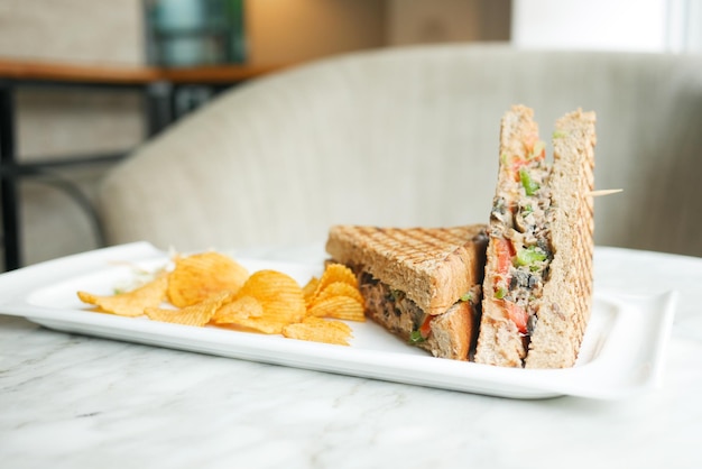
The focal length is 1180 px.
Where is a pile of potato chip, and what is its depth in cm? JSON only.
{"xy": [243, 299], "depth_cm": 64.9}
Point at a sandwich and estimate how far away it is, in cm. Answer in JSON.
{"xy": [539, 245], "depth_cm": 63.1}
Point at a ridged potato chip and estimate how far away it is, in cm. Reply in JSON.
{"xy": [130, 299], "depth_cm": 67.8}
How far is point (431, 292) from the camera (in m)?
0.62
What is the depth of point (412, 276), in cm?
63.6
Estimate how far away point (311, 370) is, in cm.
60.0
